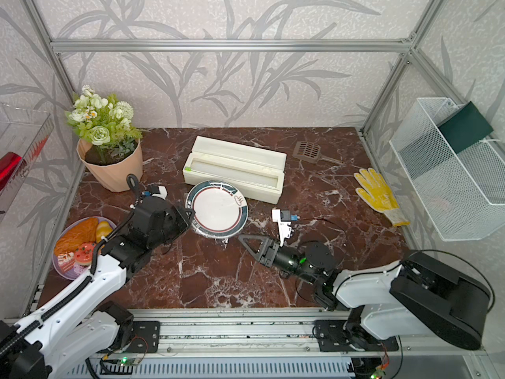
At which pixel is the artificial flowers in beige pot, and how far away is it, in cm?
(109, 145), 92.8 cm
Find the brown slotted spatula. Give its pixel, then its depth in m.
(308, 151), 1.127 m
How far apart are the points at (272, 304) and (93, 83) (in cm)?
96.7
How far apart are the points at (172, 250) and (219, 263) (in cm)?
15.2
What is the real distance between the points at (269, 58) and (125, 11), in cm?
49.7
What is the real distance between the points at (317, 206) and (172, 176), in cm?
52.8
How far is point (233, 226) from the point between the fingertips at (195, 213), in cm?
11.3
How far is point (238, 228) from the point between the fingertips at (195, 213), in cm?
12.8
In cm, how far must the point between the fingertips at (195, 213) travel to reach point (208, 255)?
17.2
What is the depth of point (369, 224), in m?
0.958
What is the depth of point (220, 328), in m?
0.774
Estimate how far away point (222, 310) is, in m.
0.815
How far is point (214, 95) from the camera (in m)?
1.151
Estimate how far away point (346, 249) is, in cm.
90.1
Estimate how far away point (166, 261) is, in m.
0.885
